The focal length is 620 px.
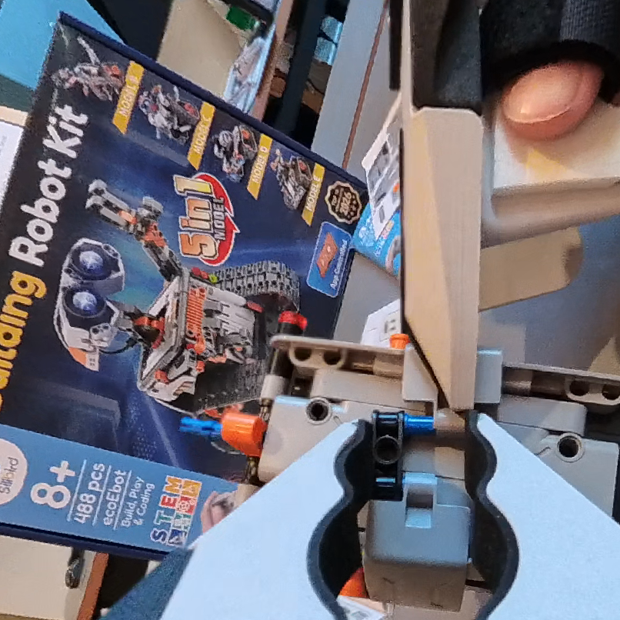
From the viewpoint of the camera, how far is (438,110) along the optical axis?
0.479 feet

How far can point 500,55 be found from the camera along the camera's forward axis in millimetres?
152

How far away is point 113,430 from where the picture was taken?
17.01 inches

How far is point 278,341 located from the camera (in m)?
0.174

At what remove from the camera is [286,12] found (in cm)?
209.8

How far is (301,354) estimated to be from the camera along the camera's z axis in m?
0.174
